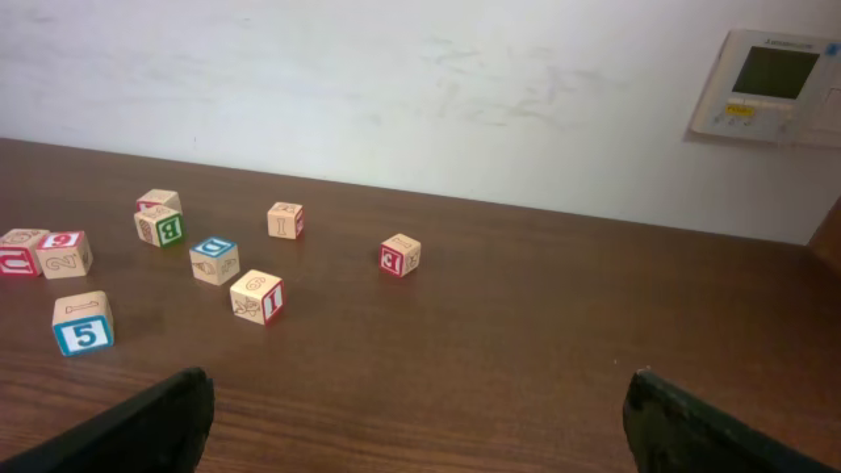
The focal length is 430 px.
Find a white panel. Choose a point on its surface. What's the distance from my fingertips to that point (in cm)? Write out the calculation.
Where the fingertips would meet: pixel (415, 391), depth ~ 9.5 cm
White panel: pixel (769, 87), depth ~ 52.0 cm
Forward = object depth - fingertip depth = 52.0 - 9.5 = 42.5 cm
Right of the fingertips ~ 43.5 cm
Down from the fingertips ~ -21.7 cm
Total distance = sqrt(forward**2 + right**2 + down**2) = sqrt(42.5**2 + 43.5**2 + (-21.7)**2) = 64.6 cm
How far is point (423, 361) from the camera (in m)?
0.338
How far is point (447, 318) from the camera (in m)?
0.389
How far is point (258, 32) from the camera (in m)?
0.547
